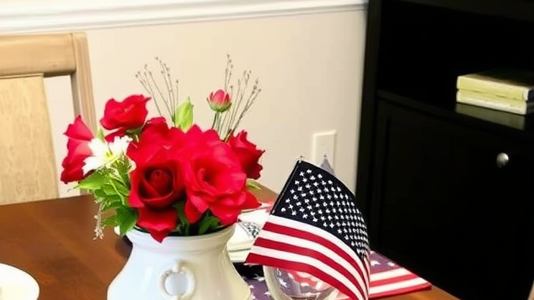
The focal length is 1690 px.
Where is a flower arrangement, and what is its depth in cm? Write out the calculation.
Location: (168, 160)
Opposite edges: (61, 177), (262, 149)
Size in pixels = √((262 − 61)² + (177 − 149)²) = 203 px
Real size ≈ 18.7 cm
Distance from the camera = focal length × real size / size in pixels = 1690 × 18.7 / 203 = 155.7 cm
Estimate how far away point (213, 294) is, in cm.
161.3
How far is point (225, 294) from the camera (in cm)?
162.1
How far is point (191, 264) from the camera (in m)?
1.59
